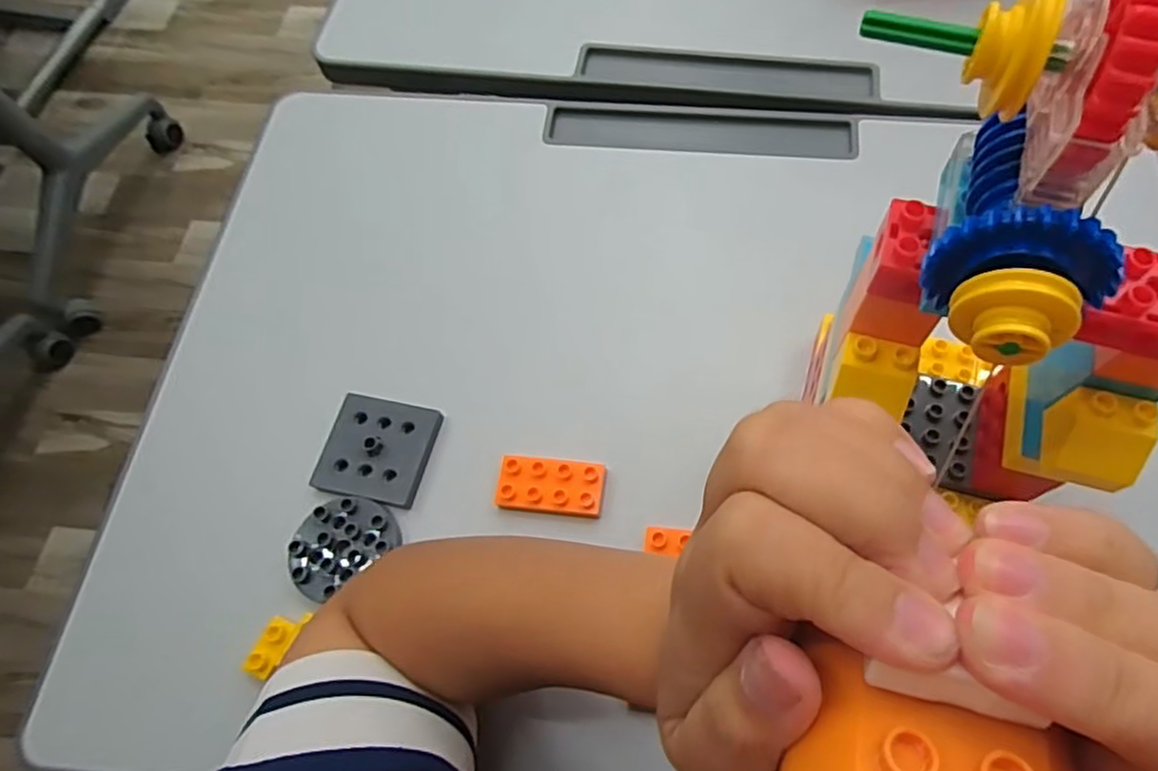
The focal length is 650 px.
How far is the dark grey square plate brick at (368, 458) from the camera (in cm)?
41.3
